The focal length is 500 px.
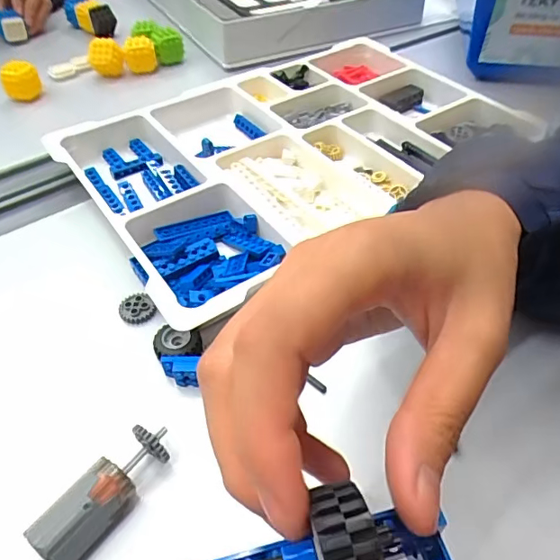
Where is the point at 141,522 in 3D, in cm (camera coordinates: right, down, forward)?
(-6.9, 12.0, 24.9)

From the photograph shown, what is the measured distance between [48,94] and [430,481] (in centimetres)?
59.2

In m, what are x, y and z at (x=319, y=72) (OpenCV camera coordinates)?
(0.041, -0.219, 0.529)

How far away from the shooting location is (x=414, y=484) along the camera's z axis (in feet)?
0.435

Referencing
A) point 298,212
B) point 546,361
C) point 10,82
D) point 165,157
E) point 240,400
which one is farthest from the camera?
point 10,82

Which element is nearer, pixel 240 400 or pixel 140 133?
pixel 240 400

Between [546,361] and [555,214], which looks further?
[546,361]

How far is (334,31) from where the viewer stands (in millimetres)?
634

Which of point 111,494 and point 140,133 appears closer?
point 111,494

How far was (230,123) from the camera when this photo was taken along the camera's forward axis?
0.506m

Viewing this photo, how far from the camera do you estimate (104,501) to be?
24.1cm

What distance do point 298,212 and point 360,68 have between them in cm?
25.7

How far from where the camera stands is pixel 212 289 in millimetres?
336

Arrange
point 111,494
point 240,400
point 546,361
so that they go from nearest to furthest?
point 240,400 → point 111,494 → point 546,361

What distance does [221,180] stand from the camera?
39.7cm

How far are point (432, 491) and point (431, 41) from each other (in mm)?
647

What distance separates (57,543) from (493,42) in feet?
1.846

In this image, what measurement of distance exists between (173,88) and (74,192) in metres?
0.237

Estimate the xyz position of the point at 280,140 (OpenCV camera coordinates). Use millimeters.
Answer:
(0, -124, 446)

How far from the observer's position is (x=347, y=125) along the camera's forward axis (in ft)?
1.474

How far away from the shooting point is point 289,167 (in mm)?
437

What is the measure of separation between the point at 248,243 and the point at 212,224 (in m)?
0.036

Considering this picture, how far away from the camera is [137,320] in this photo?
33.8 cm
